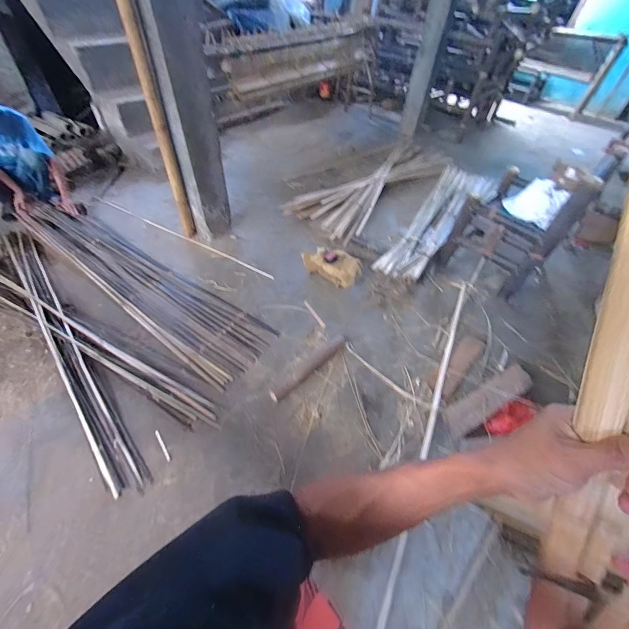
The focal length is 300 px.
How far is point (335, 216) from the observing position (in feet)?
7.00

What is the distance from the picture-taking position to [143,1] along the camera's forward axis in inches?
45.99

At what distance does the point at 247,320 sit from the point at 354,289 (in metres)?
0.66

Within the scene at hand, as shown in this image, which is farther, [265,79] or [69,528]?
[265,79]

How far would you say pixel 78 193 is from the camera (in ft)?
6.92

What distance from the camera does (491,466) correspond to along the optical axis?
0.803ft

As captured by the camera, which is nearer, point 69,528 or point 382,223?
point 69,528

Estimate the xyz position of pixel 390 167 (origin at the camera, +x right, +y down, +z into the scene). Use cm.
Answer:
(61.9, -120.5, 246.4)

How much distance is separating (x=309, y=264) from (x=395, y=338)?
658mm

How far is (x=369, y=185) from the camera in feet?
7.61

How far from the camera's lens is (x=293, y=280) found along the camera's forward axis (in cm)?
187.4

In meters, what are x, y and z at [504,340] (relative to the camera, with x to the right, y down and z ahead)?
(0.996, 0.137, 1.572)

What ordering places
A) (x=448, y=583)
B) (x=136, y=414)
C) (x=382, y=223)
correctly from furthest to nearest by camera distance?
(x=382, y=223), (x=136, y=414), (x=448, y=583)

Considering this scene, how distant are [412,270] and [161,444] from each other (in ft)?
4.99

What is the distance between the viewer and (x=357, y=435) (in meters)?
1.28

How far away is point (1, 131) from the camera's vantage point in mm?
1677

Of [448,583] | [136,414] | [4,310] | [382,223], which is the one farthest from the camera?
[382,223]

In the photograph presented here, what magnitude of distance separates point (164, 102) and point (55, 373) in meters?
1.37

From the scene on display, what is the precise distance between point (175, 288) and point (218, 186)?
66.4cm

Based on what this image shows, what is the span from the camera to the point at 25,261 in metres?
1.70

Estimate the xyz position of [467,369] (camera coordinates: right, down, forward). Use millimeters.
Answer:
(766, 275, 1510)

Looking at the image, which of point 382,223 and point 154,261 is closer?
point 154,261

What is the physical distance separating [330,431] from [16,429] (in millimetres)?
1263
